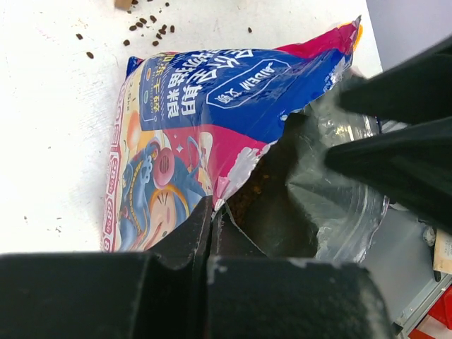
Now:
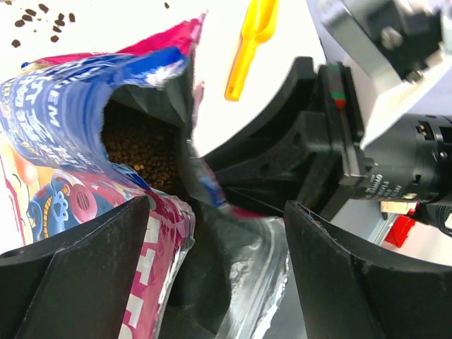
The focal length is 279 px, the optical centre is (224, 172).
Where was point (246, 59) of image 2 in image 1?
hidden
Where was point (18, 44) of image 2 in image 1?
[128, 43]
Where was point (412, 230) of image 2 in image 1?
out of view
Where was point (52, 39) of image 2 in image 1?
[154, 43]
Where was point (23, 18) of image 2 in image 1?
[136, 25]
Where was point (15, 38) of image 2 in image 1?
[126, 38]
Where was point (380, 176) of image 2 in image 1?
hidden
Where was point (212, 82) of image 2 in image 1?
hidden
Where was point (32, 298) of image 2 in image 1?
on the gripper
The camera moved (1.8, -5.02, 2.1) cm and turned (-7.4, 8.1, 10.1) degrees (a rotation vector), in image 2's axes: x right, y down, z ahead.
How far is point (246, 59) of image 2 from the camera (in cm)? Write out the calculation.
In image 1: hidden, so can't triangulate
Depth ~ 48.9 cm
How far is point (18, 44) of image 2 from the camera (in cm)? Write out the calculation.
In image 1: (128, 43)
Lens distortion: small
Corrected for the turn = (128, 43) rotated by (7.4, -8.1, -10.1) degrees = (44, 11)
Parallax in y = 11 - 44 = -33 px
Pixels from centre = 11 - 172 = -161 px
Depth = (focal length * move down - pixels from centre * move ahead) / parallax = (279 * (-5.02) - (-161) * 2.1) / (-33) = (-1400.58 - (-338.1)) / (-33) = -1062.48 / (-33) = 32.2 cm
